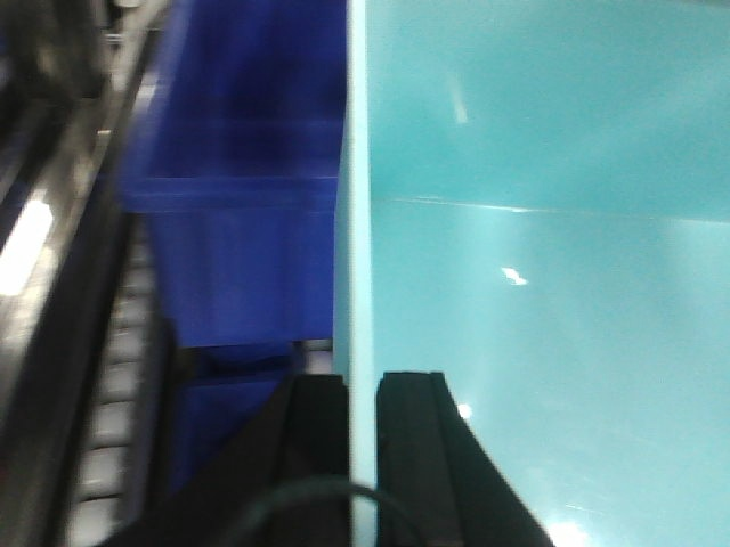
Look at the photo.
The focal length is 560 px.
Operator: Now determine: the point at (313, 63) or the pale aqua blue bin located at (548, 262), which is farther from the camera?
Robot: The point at (313, 63) is the more distant one.
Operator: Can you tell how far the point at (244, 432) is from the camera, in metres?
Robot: 0.093 metres or so.
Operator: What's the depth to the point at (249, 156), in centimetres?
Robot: It's 68.9 centimetres away.
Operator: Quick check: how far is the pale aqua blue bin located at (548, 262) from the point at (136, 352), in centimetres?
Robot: Approximately 39.1 centimetres.
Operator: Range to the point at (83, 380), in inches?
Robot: Estimated at 17.4 inches.
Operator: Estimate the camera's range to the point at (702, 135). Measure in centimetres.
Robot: Roughly 23.6 centimetres.
